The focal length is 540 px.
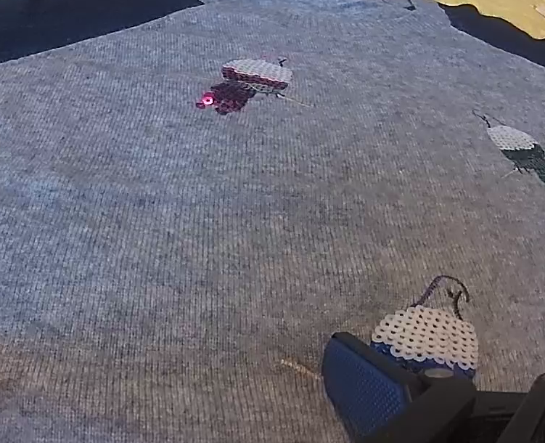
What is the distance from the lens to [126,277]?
15.6cm

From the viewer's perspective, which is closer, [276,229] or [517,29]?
[276,229]

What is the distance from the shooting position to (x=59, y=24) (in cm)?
28.4

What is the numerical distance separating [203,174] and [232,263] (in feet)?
0.15

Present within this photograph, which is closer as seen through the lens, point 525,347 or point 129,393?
point 129,393

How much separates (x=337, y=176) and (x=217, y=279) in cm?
7.4

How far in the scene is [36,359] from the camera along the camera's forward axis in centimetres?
12.9

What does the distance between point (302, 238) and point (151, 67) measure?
13.1 centimetres

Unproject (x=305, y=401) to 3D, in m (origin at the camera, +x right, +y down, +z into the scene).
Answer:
(0.010, 0.047, 0.137)

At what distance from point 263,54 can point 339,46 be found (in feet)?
0.18

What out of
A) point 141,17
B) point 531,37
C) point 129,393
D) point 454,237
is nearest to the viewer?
point 129,393

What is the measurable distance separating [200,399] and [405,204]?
0.371 feet

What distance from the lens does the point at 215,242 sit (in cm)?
17.3

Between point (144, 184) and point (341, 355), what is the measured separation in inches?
3.81

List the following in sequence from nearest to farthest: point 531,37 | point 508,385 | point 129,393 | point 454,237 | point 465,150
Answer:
point 129,393 < point 508,385 < point 454,237 < point 465,150 < point 531,37

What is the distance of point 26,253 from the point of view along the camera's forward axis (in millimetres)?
153

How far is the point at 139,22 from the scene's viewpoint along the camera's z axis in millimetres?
302

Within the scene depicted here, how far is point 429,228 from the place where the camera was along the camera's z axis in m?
0.20

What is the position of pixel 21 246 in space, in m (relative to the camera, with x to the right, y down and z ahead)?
(-0.077, 0.008, 0.155)

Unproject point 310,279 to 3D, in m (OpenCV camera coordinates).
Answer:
(0.012, 0.018, 0.169)

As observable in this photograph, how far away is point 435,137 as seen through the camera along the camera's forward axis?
247 millimetres

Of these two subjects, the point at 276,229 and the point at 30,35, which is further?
the point at 30,35

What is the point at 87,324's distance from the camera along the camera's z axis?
0.14m
